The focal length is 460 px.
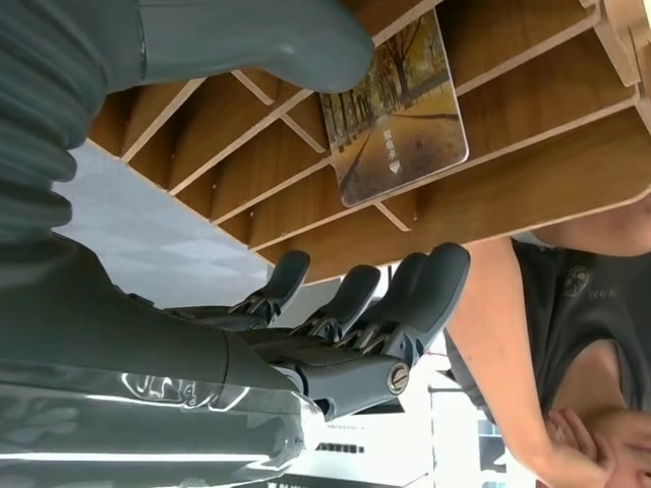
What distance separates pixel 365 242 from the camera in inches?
8.32

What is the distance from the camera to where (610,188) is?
0.13 m

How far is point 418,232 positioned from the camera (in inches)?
7.34

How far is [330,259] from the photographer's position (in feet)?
0.76

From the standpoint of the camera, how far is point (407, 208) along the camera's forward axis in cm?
18.7

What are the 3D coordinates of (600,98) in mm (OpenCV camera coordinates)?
(72, -38, 112)

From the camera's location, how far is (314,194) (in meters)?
0.21

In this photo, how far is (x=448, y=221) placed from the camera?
0.17 metres

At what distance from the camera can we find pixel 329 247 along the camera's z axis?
23.3 cm

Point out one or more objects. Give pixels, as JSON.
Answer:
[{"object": "card", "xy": [400, 111]}]
